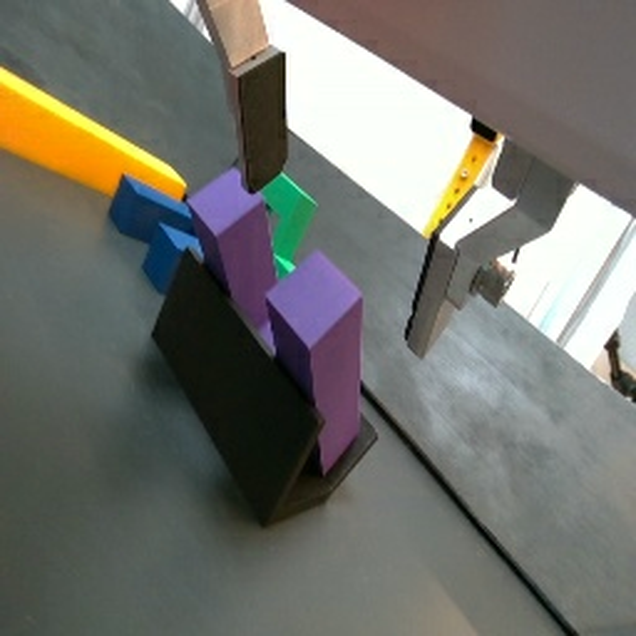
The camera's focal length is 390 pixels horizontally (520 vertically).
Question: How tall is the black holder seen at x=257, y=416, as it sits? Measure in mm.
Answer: 46mm

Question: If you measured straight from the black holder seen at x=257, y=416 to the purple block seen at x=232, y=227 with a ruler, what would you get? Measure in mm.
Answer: 71mm

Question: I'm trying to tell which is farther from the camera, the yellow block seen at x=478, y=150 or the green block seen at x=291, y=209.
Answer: the yellow block

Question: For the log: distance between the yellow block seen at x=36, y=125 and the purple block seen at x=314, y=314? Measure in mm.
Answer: 287mm

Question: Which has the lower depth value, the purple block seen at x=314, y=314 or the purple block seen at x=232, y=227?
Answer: the purple block seen at x=314, y=314

